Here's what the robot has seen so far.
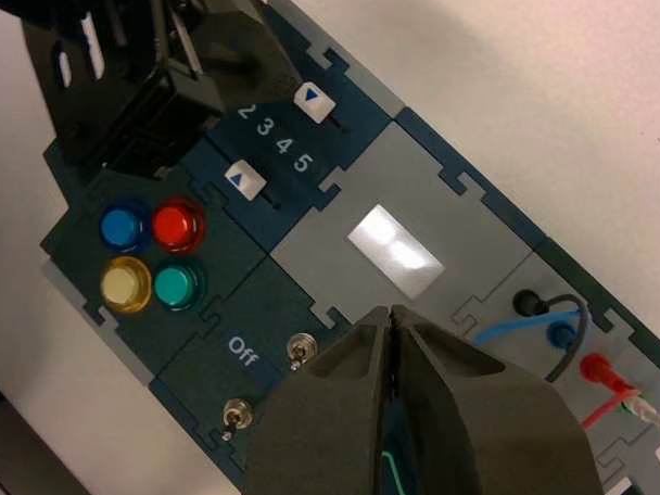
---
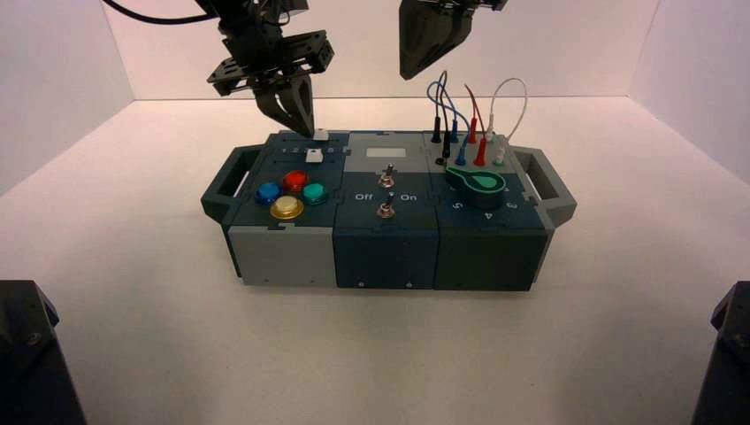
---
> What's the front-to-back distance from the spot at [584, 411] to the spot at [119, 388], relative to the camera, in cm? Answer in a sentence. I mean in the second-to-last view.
The spot at [119, 388] is farther by 15.6 centimeters.
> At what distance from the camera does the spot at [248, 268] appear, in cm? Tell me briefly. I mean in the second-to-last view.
About 26.1 centimeters.
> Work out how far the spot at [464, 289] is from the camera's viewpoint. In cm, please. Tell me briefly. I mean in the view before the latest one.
Depth: 23.4 centimeters.
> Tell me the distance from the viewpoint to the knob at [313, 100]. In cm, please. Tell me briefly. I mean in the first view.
Close to 24.6 centimeters.
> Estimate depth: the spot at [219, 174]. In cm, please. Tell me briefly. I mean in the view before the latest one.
26.4 centimeters from the camera.
